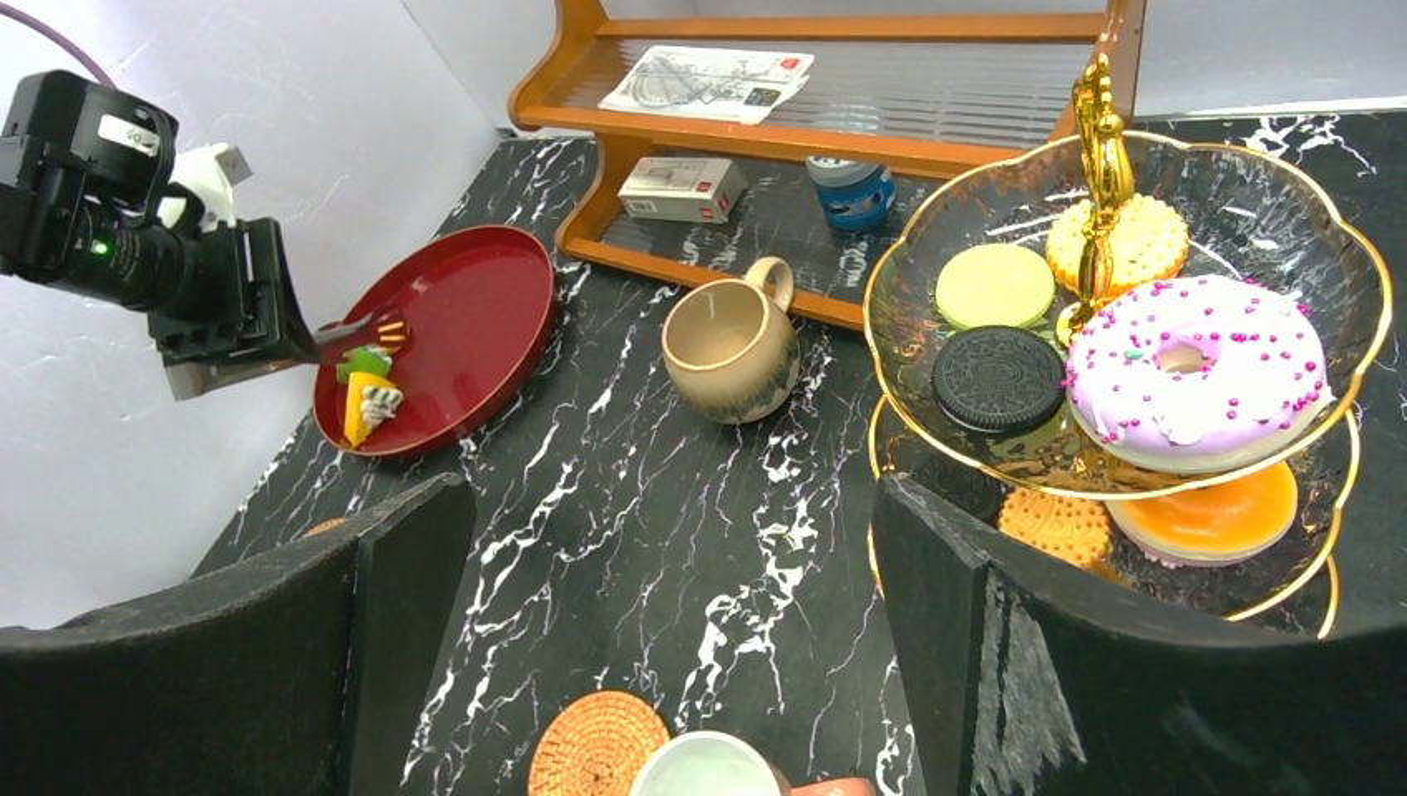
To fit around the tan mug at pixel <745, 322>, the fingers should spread 9.8 cm.
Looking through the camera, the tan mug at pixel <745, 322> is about 55.1 cm away.
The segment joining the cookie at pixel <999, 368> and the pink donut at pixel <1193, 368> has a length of 5.9 cm.
